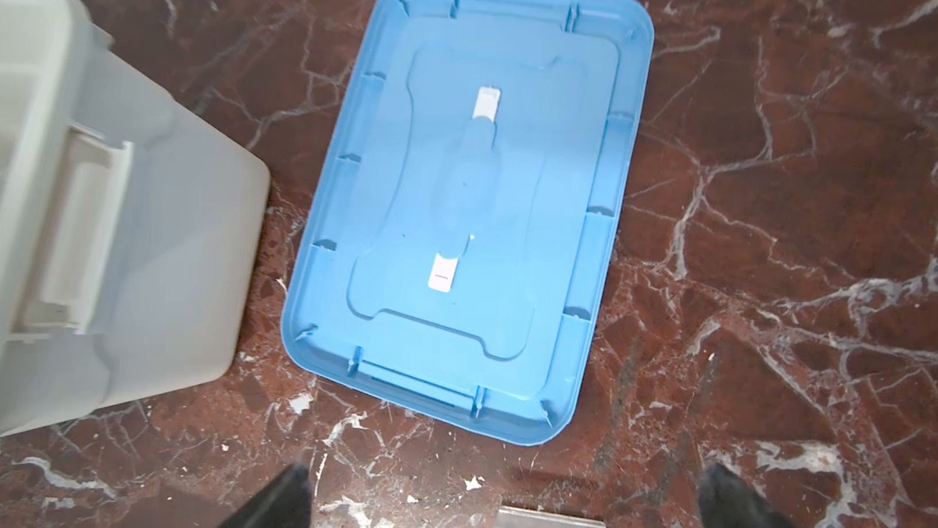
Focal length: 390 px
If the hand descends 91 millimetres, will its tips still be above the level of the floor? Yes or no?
Yes.
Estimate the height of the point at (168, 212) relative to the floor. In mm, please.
91 millimetres.
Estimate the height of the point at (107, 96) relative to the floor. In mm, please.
145 millimetres.
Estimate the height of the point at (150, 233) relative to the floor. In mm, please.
100 millimetres.
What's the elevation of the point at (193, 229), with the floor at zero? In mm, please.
70 millimetres.
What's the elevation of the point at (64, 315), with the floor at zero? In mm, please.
149 millimetres.
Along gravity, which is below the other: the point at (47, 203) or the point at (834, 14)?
The point at (834, 14).
